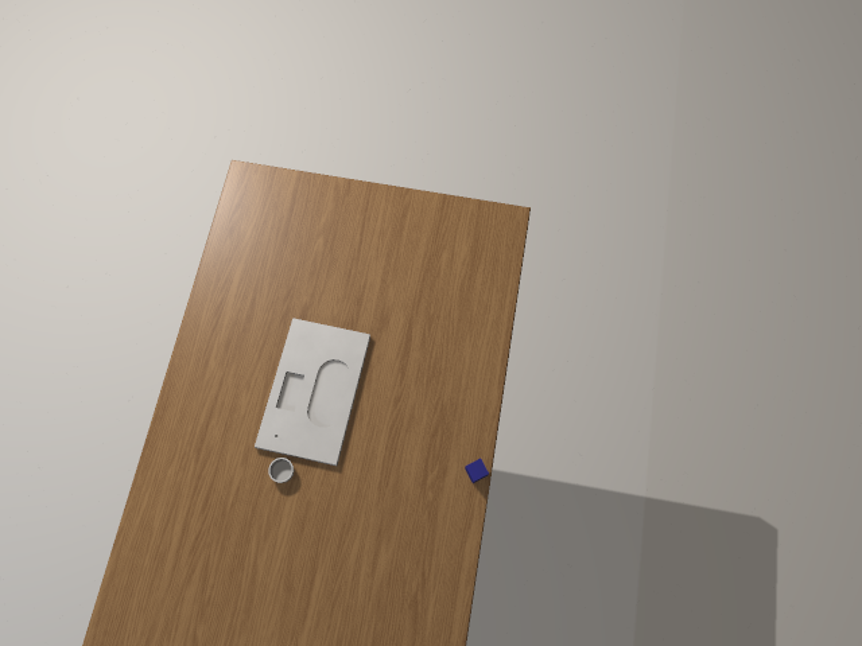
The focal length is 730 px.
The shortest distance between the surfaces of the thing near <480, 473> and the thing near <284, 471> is 249 millimetres.
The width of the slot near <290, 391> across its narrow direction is 29 millimetres.
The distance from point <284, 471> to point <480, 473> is 285 millimetres.
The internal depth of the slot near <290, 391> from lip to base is 7 millimetres.
